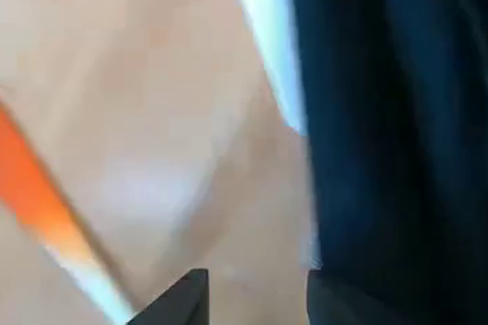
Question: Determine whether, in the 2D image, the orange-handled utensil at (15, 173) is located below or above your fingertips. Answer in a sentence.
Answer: The orange-handled utensil at (15, 173) appears above the fingertips in the 2D image.

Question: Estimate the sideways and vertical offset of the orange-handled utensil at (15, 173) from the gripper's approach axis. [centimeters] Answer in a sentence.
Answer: It's 7.1 centimetres left and 2.1 centimetres up in the gripper's frame.

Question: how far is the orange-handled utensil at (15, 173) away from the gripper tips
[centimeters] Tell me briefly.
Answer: My estimate: 8.1 centimetres.

